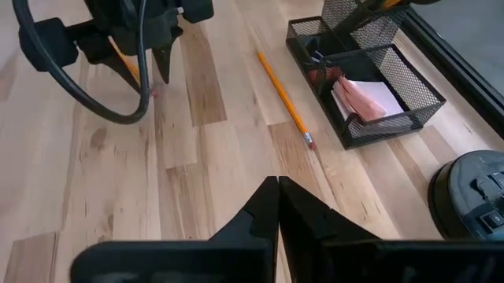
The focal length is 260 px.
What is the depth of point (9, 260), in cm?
22.3
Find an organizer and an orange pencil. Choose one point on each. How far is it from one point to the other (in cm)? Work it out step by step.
Organizer: pixel (375, 64), depth ~ 33.9 cm
Orange pencil: pixel (282, 93), depth ~ 33.2 cm
Difference in the image plane ~ 13.2 cm
Depth difference = 33.9 - 33.2 = 0.7 cm
Total distance = sqrt(difference in the image plane**2 + depth difference**2) = sqrt(13.2**2 + 0.7**2) = 13.2 cm
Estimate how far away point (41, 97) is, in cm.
32.6
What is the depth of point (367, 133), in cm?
28.0
